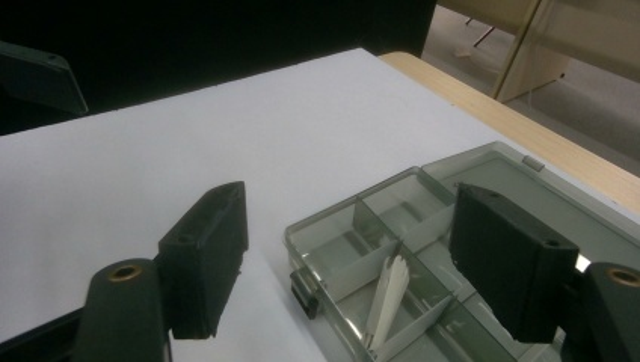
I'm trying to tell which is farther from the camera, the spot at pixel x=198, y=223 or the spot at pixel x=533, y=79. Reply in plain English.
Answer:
That's the spot at pixel x=533, y=79.
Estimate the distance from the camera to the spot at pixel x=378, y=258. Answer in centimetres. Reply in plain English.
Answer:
Depth: 22.3 centimetres.
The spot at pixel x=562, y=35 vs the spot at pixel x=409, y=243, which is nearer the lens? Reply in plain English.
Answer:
The spot at pixel x=409, y=243, by the look of it.
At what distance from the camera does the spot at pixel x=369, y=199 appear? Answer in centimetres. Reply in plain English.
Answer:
It's roughly 26.4 centimetres from the lens.
